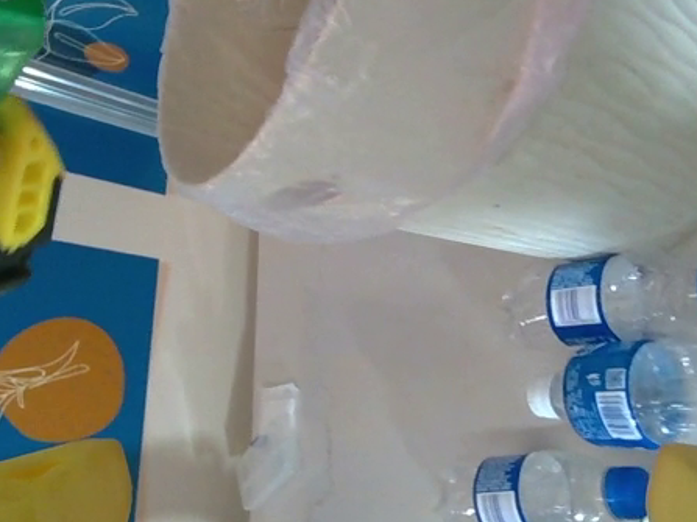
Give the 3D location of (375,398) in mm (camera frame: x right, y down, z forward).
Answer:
(28, 142, 636)

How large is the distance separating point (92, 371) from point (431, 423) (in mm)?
500

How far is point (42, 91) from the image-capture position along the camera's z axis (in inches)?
35.36

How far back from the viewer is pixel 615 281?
1.199ft

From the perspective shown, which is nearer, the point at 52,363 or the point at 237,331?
the point at 52,363

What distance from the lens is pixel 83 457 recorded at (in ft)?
0.28

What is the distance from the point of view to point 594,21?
0.24 meters

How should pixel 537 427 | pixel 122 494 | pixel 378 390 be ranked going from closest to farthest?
pixel 122 494 → pixel 537 427 → pixel 378 390

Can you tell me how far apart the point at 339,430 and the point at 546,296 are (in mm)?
351

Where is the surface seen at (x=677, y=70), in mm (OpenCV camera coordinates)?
(159, -92, 286)

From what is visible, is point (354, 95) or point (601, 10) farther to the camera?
point (601, 10)

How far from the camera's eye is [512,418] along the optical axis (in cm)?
47.8

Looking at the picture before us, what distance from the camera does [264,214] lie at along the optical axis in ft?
0.92

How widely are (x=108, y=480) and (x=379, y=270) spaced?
0.58 meters

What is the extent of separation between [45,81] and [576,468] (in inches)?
34.17

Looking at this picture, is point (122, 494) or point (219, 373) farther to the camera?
point (219, 373)

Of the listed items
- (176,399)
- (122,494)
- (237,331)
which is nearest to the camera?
(122,494)

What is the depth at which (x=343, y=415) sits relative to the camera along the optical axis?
67.7 centimetres

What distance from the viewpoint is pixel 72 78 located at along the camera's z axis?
0.92 metres

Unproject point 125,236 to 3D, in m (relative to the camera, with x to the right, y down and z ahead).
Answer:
(-0.328, -0.037, 0.920)

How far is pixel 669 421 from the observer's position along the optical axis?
1.107 ft

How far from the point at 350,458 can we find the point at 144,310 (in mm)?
411

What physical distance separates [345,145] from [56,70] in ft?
2.72
